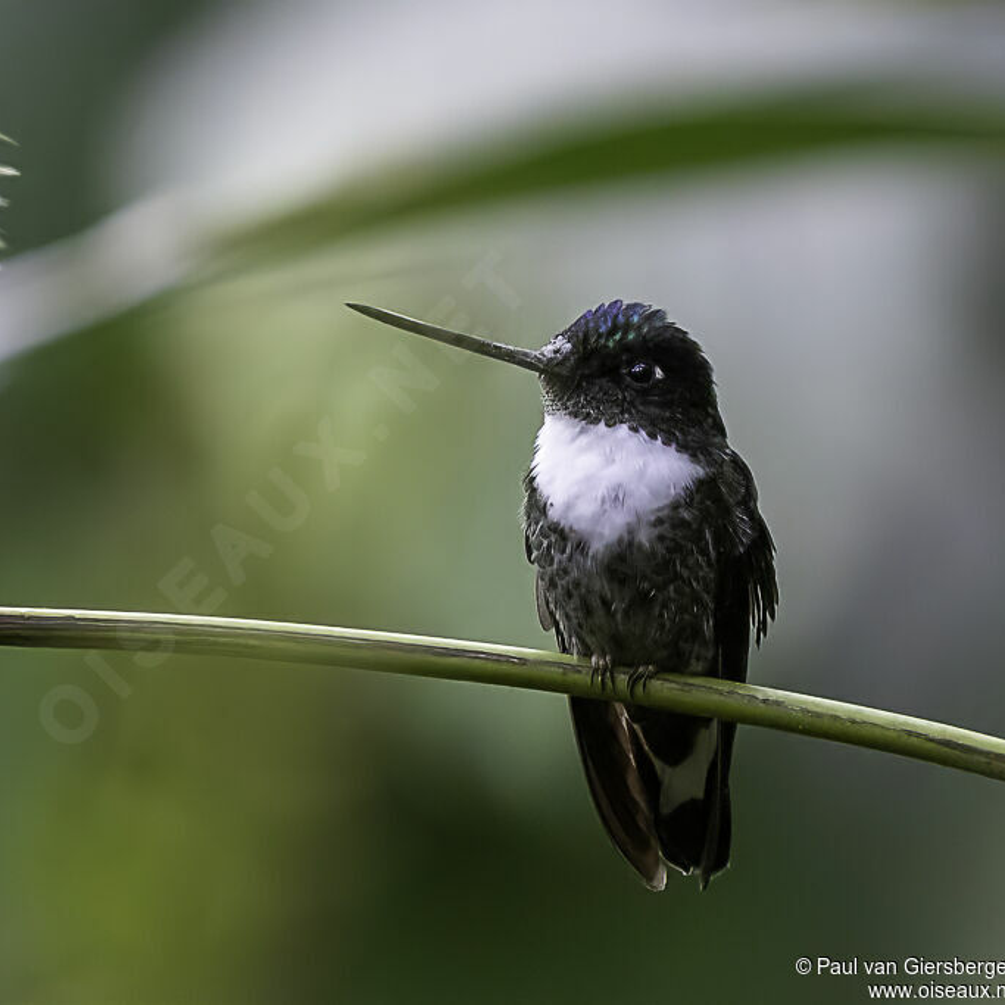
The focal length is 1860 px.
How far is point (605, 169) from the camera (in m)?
0.310
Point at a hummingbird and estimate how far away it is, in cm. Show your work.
Location: (642, 567)
Opposite edges: (601, 305), (701, 883)
Size in the image = √((701 − 601)² + (883 − 305)²) = 587 px
Real size ≈ 9.3 cm
Depth = focal length × real size / size in the image = 1860 × 9.3 / 587 = 29.5 cm
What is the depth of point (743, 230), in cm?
39.3
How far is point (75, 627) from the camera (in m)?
0.204
